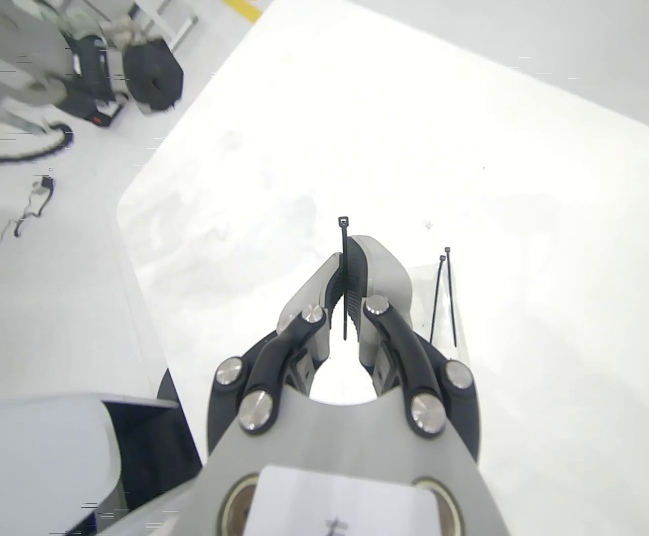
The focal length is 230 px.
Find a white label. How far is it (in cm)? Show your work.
Location: (294, 501)
Endpoints: (253, 500), (435, 500)
Apparent size = 435 - 253 = 182 px
Physical size ≈ 3.5 cm
Depth = focal length × physical size / apparent size = 230 × 3.5 / 182 = 4.4 cm
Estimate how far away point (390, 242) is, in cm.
25.7
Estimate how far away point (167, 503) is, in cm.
39.9
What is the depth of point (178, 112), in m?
1.745
